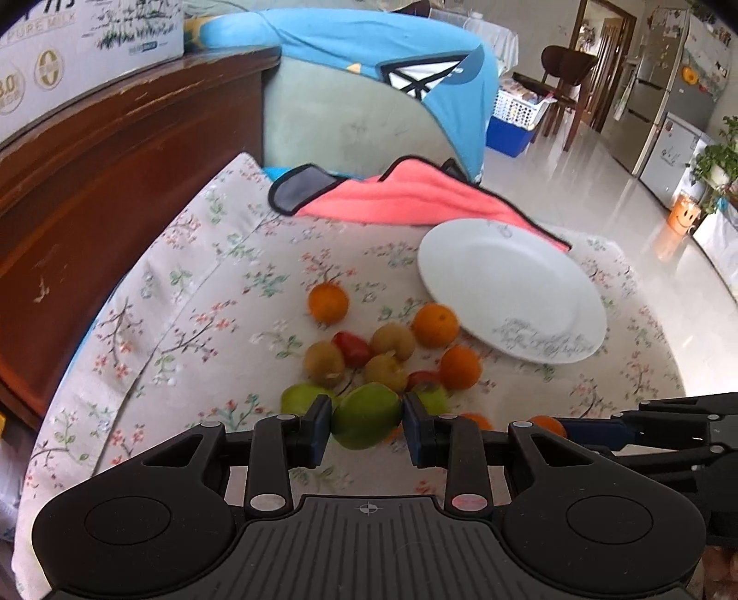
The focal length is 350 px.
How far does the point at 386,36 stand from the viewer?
0.317 metres

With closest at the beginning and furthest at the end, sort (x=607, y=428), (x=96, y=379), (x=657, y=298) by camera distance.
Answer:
(x=607, y=428)
(x=96, y=379)
(x=657, y=298)

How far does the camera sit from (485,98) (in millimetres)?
359

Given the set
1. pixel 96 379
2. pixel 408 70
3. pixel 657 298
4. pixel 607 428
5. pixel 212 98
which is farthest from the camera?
pixel 657 298

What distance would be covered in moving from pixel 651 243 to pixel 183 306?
2.008 m

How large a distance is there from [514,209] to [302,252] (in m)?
0.269

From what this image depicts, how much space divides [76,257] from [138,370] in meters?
0.096

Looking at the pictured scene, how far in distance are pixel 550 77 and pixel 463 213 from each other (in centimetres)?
310.8

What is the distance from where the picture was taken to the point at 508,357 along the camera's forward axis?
10.28 inches

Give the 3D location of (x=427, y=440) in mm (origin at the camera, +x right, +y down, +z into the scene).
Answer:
(17, 37, 100)

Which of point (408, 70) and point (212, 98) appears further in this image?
point (408, 70)

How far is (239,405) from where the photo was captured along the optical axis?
20.8 cm

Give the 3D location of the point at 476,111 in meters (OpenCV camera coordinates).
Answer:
(0.137, -0.268, 0.369)

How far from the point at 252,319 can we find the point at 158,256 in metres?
0.102

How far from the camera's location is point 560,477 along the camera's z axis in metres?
0.062

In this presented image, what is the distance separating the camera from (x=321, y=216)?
358mm

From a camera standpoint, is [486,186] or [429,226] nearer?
[429,226]

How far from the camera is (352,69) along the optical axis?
1.164 feet

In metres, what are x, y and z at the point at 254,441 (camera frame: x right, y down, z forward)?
(-0.031, 0.033, 0.085)

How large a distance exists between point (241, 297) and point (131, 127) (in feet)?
0.566

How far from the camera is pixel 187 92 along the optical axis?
218mm

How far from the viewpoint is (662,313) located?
37.13 inches

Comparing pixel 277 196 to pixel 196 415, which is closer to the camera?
pixel 196 415
